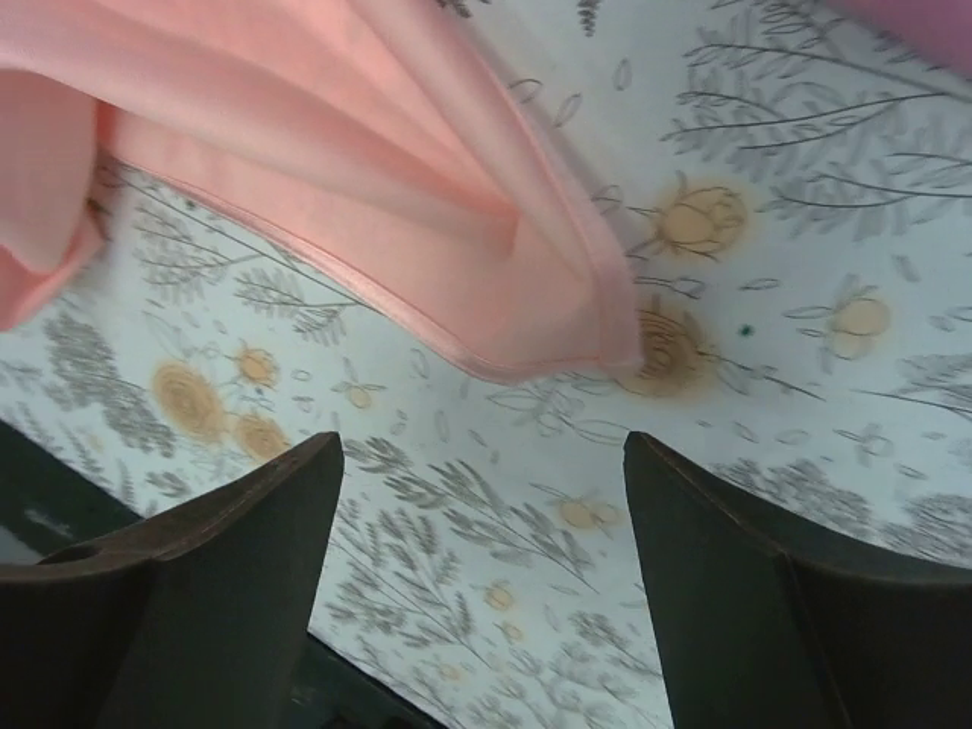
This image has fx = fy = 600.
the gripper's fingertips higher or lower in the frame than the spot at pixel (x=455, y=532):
higher
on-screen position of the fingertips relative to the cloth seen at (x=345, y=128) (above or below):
below
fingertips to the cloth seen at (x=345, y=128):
0.095 meters
